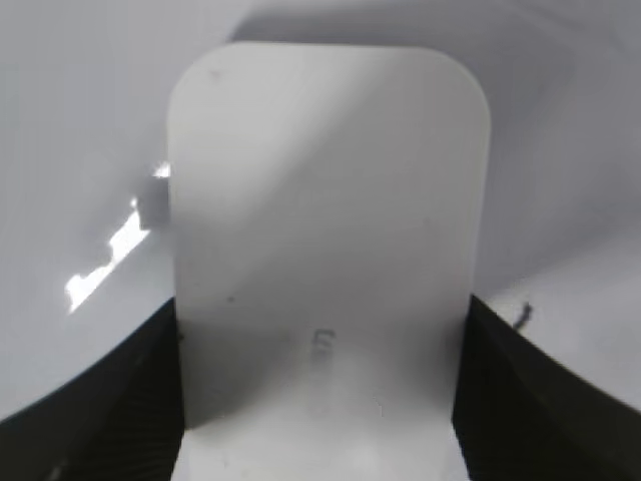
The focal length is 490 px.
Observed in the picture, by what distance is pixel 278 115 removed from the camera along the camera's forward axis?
0.090m

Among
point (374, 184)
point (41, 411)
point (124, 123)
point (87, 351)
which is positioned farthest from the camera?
point (87, 351)

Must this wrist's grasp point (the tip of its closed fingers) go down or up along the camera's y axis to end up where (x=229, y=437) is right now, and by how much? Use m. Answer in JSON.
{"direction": "down", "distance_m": 0.020}

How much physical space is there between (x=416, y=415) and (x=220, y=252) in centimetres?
5.3

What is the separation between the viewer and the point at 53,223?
5.53 inches

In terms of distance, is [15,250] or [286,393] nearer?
[286,393]

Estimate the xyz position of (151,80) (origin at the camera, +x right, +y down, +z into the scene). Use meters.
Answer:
(-0.044, -0.037, 0.128)

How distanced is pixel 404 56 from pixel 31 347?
0.463 feet

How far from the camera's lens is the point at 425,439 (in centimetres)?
10.5

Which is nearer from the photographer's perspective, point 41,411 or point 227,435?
point 41,411

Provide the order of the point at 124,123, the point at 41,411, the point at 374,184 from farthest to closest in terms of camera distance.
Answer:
the point at 124,123, the point at 374,184, the point at 41,411

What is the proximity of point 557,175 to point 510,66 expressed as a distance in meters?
0.033

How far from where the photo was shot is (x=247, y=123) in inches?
3.56

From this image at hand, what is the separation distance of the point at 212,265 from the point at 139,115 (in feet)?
0.187

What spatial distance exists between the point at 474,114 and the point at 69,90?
0.334 feet

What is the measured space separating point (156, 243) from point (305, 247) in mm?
64

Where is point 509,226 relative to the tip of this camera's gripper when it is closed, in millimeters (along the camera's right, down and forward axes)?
(55, -24, 20)

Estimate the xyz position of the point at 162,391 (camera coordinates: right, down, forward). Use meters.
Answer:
(-0.029, 0.031, 0.091)

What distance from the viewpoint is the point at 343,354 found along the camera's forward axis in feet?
0.325

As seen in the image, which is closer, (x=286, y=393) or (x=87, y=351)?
(x=286, y=393)

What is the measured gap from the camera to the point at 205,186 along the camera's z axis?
0.093 meters

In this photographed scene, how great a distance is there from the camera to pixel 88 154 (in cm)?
13.4

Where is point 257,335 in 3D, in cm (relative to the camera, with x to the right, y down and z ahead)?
(-1.3, 2.3, 9.8)

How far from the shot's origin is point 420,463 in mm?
106

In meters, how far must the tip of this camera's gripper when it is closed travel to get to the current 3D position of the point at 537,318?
0.073

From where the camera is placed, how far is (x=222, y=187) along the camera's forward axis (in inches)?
3.67

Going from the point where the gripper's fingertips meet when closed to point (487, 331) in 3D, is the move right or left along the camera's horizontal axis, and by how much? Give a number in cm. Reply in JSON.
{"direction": "right", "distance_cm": 3.3}
